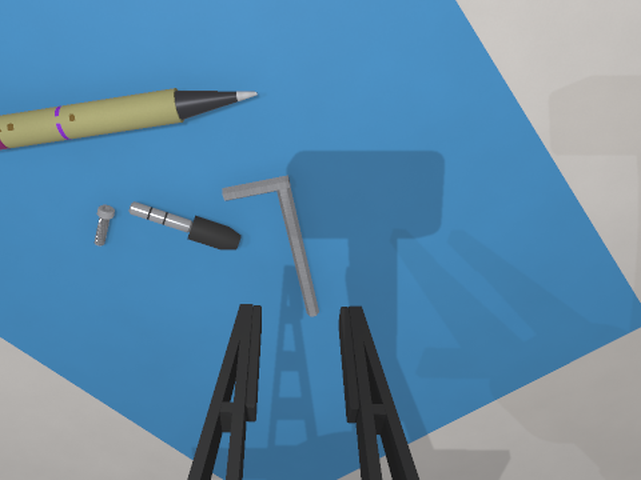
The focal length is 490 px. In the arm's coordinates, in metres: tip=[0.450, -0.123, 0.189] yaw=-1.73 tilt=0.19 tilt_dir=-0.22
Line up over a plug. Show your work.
Plug: at (196, 227)
Going straight down, the gripper lands at: (293, 153)
Gap right in the picture ≈ -0.046 m
Gap up in the picture ≈ -0.034 m
Picture right, in the arm's axes = (cos(yaw), sin(yaw)) = (cos(-1.73), sin(-1.73)) = (-0.159, -0.987)
Picture up, in the arm's axes = (-sin(yaw), cos(yaw)) = (0.987, -0.159)
Move = gap right · picture right + gap up · picture up = -0.046 · (-0.159, -0.987) + (-0.034) · (0.987, -0.159) = (-0.026, 0.051) m
Target = tip + move = (0.450, -0.123) + (-0.026, 0.051) = (0.424, -0.072) m
Distance to move = √((-0.026)² + 0.051²) = 0.057 m
Lined up before moving (within 0.02 m)? 0.057 ≥ 0.02, so no
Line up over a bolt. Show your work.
Bolt: at (103, 223)
Going straight down, the gripper lands at: (293, 153)
Gap right in the picture ≈ -0.092 m
Gap up in the picture ≈ -0.035 m
Picture right, in the arm's axes = (cos(yaw), sin(yaw)) = (cos(-1.73), sin(-1.73)) = (-0.159, -0.987)
Picture up, in the arm's axes = (-sin(yaw), cos(yaw)) = (0.987, -0.159)
Move = gap right · picture right + gap up · picture up = -0.092 · (-0.159, -0.987) + (-0.035) · (0.987, -0.159) = (-0.020, 0.096) m
Target = tip + move = (0.450, -0.123) + (-0.020, 0.096) = (0.430, -0.027) m
Distance to move = √((-0.020)² + 0.096²) = 0.098 m
Lined up before moving (within 0.02 m)? 0.098 ≥ 0.02, so no
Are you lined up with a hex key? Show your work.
Hex key: at (290, 228)
Going straight down, the gripper lands at: (293, 153)
Gap right in the picture ≈ -0.001 m
Gap up in the picture ≈ -0.037 m
Picture right, in the arm's axes = (cos(yaw), sin(yaw)) = (cos(-1.73), sin(-1.73)) = (-0.159, -0.987)
Picture up, in the arm's axes = (-sin(yaw), cos(yaw)) = (0.987, -0.159)
Move = gap right · picture right + gap up · picture up = -0.001 · (-0.159, -0.987) + (-0.037) · (0.987, -0.159) = (-0.036, 0.007) m
Target = tip + move = (0.450, -0.123) + (-0.036, 0.007) = (0.414, -0.116) m
Distance to move = √((-0.036)² + 0.007²) = 0.037 m
Lined up (within 0.02 m)? 0.037 ≥ 0.02, so no
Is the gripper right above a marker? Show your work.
Marker: at (98, 118)
Going straight down, the gripper lands at: (293, 153)
Gap right in the picture ≈ -0.082 m
Gap up in the picture ≈ 0.020 m
Picture right, in the arm's axes = (cos(yaw), sin(yaw)) = (cos(-1.73), sin(-1.73)) = (-0.159, -0.987)
Picture up, in the arm's axes = (-sin(yaw), cos(yaw)) = (0.987, -0.159)
Move = gap right · picture right + gap up · picture up = -0.082 · (-0.159, -0.987) + 0.020 · (0.987, -0.159) = (0.033, 0.078) m
Target = tip + move = (0.450, -0.123) + (0.033, 0.078) = (0.483, -0.045) m
Distance to move = √(0.033² + 0.078²) = 0.085 m
Lined up (within 0.02 m)? 0.085 ≥ 0.02, so no
